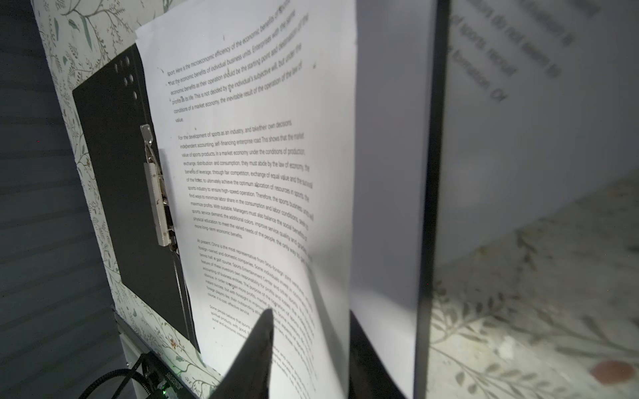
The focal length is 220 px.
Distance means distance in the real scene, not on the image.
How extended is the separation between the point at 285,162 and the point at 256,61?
2.10 inches

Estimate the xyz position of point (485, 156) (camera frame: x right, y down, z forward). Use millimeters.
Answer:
(63, -13, 80)

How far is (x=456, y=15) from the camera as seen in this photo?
0.250 feet

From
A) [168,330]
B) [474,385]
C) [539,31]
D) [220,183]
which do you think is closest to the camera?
[539,31]

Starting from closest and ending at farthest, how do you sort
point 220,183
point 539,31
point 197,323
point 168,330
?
1. point 539,31
2. point 220,183
3. point 197,323
4. point 168,330

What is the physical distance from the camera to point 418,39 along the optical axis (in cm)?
8.1

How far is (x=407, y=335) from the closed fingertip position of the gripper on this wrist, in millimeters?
52

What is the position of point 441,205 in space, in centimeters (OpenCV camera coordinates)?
(5.4, 0.4, 9.1)

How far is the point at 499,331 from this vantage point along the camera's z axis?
0.088 meters

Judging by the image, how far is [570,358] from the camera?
78 millimetres

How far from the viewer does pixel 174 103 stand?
0.571ft

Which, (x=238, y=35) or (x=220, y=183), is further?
(x=220, y=183)

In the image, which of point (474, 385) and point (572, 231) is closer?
point (572, 231)

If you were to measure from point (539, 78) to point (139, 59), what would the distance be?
0.903 feet

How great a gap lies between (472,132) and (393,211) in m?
0.039

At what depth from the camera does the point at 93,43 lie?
0.858 ft

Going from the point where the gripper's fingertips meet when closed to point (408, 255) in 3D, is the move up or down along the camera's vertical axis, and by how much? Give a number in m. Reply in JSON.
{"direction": "up", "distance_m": 0.025}

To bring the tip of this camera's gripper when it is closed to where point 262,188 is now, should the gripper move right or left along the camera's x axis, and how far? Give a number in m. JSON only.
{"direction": "left", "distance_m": 0.027}

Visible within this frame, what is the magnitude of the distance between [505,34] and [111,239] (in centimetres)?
52.0

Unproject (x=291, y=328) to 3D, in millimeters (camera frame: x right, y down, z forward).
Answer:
(-11, 85, 151)

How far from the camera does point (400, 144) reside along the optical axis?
0.091 m

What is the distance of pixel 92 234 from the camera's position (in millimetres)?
492

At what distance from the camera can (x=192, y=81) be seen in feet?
0.518

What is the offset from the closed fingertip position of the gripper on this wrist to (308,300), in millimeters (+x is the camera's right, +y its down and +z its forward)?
(1, 9, 40)

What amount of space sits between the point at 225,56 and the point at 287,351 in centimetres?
18.9

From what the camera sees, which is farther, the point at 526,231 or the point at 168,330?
the point at 168,330
